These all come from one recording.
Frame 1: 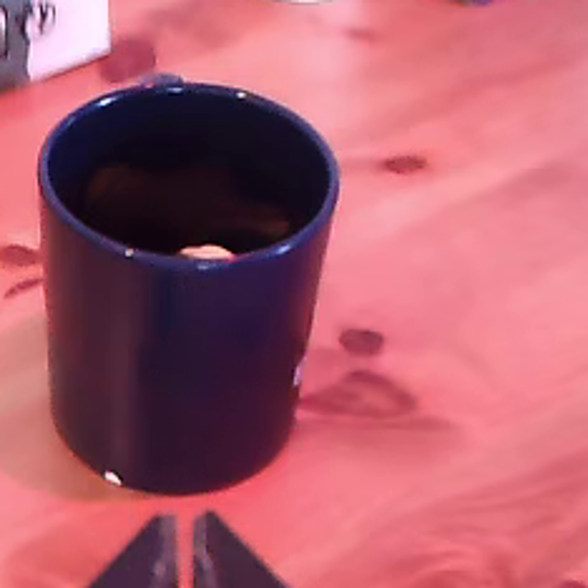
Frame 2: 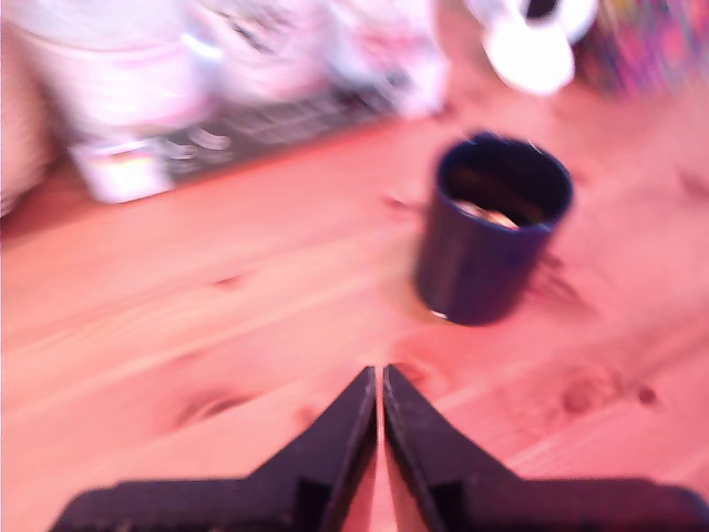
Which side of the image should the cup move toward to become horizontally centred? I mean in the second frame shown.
Left

